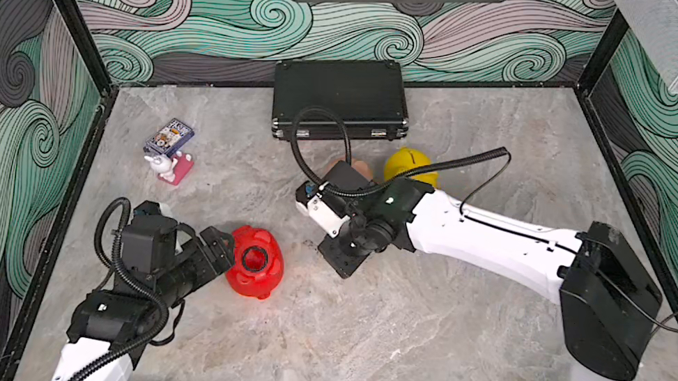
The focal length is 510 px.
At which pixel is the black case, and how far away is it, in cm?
(335, 99), 114.5 cm
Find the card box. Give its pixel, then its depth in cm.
(175, 134), 112.2 cm
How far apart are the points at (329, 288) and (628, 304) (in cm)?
52.0
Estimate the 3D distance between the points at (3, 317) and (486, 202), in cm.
92.5
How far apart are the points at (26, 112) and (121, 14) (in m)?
0.307
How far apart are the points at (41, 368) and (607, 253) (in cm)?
84.9
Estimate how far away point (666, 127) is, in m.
1.003
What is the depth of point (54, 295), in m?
0.902
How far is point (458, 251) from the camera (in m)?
0.568
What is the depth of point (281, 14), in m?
1.144
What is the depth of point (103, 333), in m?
0.537
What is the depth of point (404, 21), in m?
1.169
